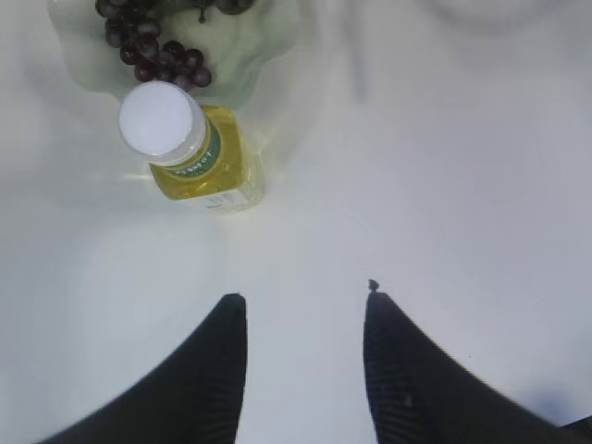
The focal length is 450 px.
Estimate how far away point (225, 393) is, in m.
0.09
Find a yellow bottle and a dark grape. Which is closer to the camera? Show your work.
Yellow bottle: at (200, 159), depth ≈ 25.8 cm
Dark grape: at (202, 76), depth ≈ 42.6 cm
Comparison: 25.8 < 42.6
Closer to the camera: yellow bottle
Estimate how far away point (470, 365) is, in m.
0.40
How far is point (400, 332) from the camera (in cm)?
9.5
